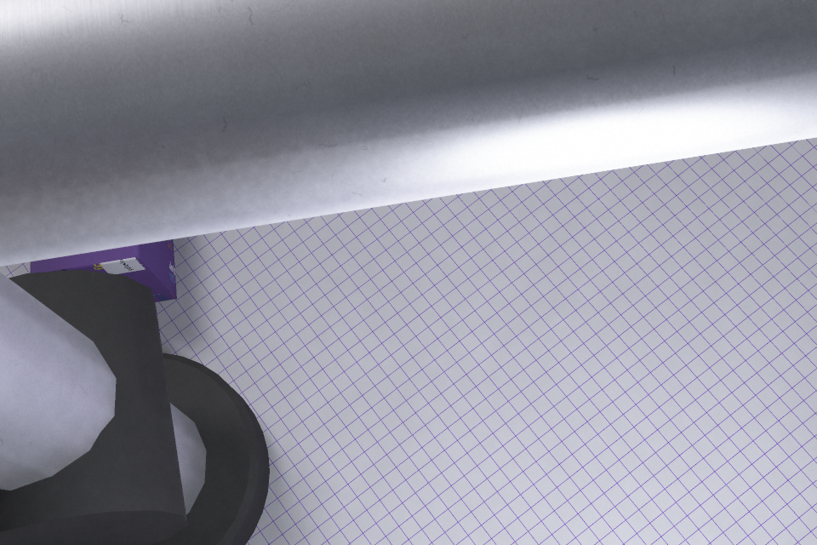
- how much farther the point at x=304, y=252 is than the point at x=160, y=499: 212 millimetres
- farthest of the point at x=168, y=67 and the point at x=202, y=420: the point at x=202, y=420
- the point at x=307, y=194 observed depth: 294 millimetres
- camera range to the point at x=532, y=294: 721 millimetres
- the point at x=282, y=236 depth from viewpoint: 754 millimetres
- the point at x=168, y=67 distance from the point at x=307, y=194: 46 millimetres
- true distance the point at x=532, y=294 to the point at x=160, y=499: 275 millimetres
